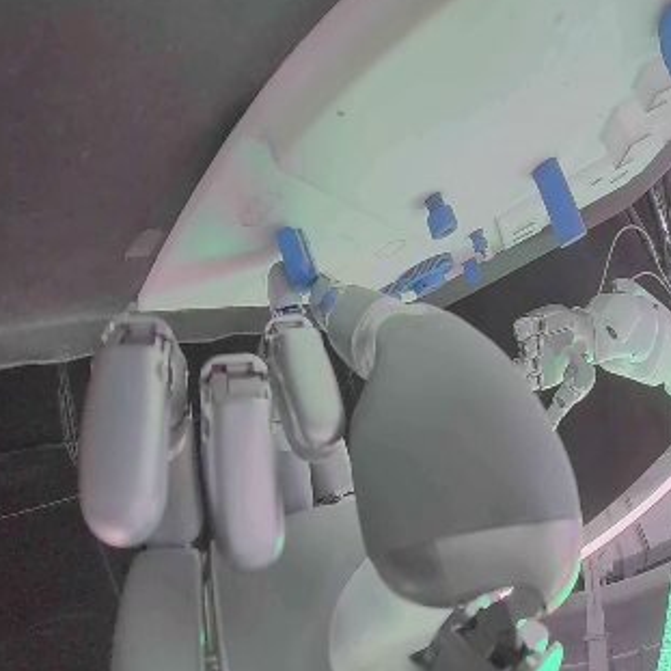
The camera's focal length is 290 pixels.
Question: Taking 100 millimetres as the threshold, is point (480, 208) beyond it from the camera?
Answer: yep

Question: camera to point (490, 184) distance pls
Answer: Estimated at 133 millimetres.

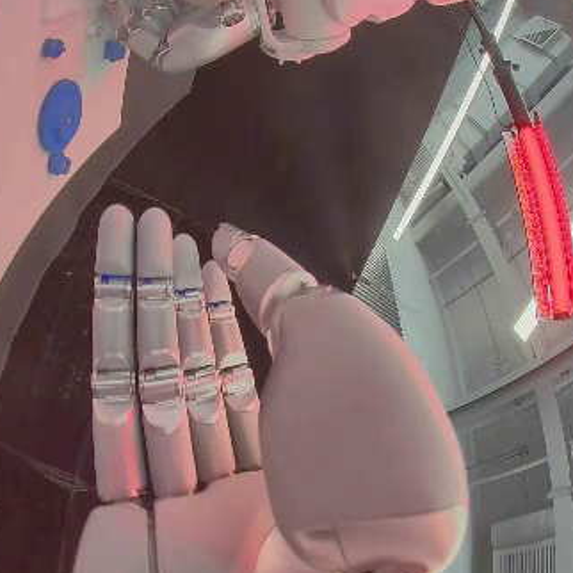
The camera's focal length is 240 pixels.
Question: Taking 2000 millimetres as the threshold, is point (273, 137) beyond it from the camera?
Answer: nope

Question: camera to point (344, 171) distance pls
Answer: Estimated at 1065 millimetres.

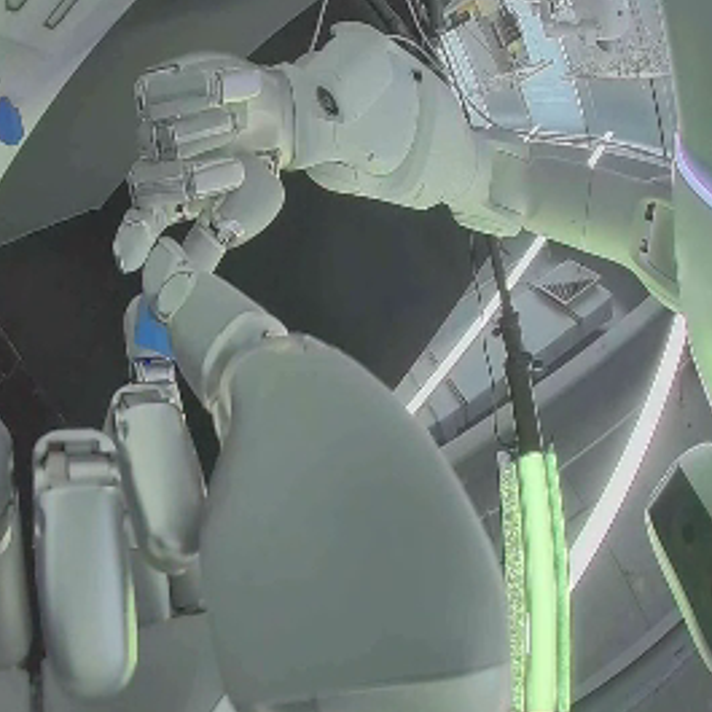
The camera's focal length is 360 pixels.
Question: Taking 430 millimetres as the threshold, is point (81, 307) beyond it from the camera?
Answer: yep

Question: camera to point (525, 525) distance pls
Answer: Estimated at 615 millimetres.

